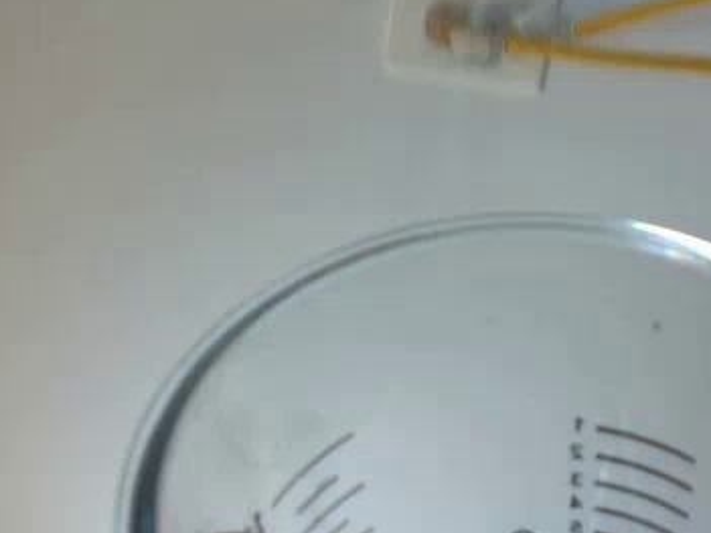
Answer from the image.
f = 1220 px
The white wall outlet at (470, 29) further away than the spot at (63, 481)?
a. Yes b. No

b

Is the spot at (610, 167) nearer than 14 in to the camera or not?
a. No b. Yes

a

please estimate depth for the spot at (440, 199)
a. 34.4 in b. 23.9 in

a

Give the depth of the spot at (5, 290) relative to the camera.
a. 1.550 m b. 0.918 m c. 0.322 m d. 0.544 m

b

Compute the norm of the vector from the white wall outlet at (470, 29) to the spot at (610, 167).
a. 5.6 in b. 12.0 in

a

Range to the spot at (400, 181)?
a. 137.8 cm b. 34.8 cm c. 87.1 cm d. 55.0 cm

c

